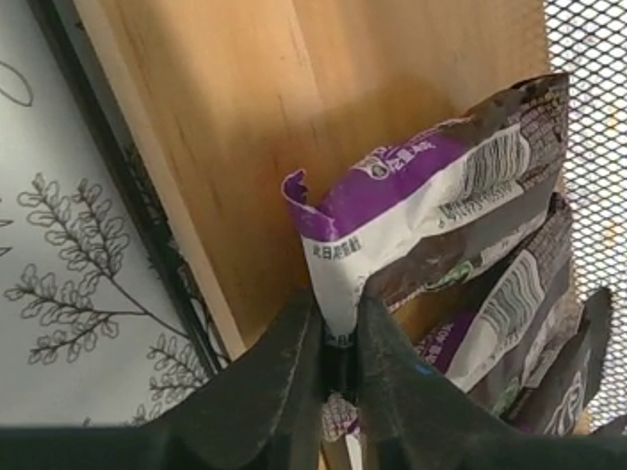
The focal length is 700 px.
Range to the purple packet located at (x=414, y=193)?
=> 14.1 cm.
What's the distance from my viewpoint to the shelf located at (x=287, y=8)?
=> 14.2 cm.
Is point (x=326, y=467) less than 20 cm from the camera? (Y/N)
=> Y.
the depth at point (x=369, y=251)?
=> 13.3 cm.
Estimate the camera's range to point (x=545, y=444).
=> 3.3 cm.
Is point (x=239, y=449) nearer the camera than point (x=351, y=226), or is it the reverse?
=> Point (x=239, y=449).
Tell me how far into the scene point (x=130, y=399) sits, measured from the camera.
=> 14.7 cm.
